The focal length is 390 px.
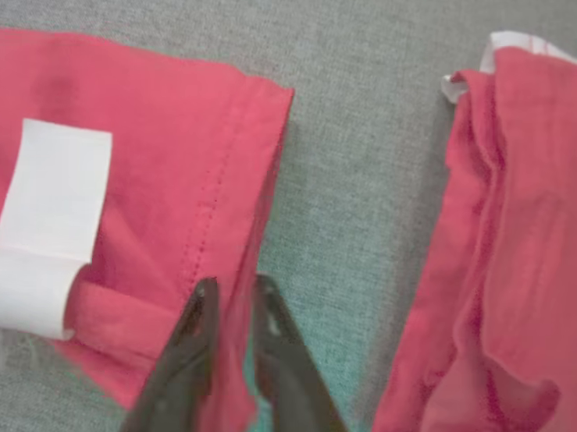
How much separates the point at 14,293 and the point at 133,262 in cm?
2.9

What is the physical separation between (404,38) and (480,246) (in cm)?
10.4

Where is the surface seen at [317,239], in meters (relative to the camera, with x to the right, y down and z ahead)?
(0.010, 0.008, 0.135)

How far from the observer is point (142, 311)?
90 mm

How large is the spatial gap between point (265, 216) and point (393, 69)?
0.085 meters

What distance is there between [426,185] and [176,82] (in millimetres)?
94

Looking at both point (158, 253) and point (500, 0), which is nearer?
point (158, 253)

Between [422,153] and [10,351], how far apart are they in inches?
6.28

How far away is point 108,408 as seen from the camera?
0.355ft

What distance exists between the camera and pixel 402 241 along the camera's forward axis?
14.0 centimetres

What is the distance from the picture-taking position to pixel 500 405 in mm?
93

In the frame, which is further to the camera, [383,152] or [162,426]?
[383,152]

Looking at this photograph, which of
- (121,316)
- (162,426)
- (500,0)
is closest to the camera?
(162,426)

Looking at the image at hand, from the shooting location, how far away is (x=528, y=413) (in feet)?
0.287

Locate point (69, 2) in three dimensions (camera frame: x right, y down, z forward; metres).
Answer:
(-0.090, -0.088, 0.154)

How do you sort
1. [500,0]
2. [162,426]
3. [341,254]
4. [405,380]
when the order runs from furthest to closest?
[500,0], [341,254], [405,380], [162,426]

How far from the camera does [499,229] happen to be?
0.100 metres

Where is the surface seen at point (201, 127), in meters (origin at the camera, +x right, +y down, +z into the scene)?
(-0.027, -0.027, 0.118)

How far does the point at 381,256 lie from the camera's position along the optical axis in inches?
5.38

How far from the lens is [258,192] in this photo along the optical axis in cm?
11.1

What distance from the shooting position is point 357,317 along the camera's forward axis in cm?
12.9

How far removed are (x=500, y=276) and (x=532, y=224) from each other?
0.056 ft

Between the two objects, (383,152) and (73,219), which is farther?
(383,152)
